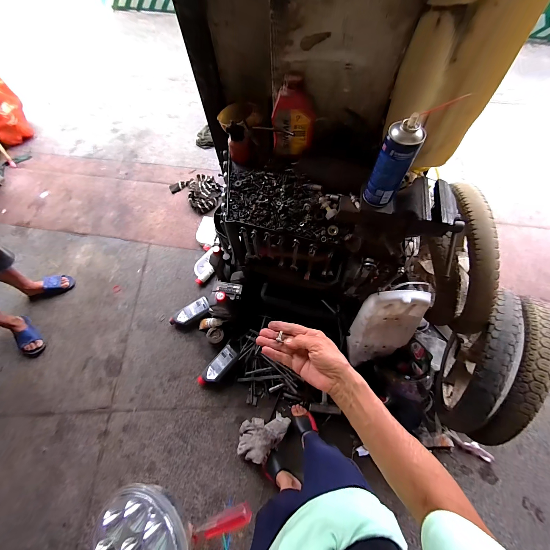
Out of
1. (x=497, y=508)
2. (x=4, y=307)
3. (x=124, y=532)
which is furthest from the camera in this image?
(x=4, y=307)

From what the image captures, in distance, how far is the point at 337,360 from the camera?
1.172 feet

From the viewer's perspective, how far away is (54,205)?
171.7 centimetres

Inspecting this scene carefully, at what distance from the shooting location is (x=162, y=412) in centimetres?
119.3

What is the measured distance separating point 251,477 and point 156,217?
156.4cm

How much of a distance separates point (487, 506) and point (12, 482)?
6.584ft

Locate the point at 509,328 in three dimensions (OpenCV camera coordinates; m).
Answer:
(0.744, 0.169, 0.788)

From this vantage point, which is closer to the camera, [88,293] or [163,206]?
[88,293]

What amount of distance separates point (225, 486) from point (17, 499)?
2.873 ft

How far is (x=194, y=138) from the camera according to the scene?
2025mm

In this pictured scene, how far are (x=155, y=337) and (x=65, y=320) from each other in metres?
0.488

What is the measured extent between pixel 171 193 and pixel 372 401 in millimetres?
1862

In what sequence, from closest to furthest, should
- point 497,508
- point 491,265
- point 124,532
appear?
point 124,532, point 491,265, point 497,508

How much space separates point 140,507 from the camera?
0.996ft

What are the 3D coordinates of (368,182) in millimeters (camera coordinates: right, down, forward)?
(203, -199, 536)

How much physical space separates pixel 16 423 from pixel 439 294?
6.143 feet

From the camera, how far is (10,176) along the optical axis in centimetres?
182.4

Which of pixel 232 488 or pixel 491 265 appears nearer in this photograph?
pixel 491 265

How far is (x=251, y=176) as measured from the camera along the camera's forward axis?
77.1 cm

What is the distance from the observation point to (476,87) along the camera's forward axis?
18.78 inches

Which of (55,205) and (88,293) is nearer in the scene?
(88,293)

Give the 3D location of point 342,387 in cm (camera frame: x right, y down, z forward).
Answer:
(9.7, 16.1, 35.5)

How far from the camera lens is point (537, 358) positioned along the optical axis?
2.429ft
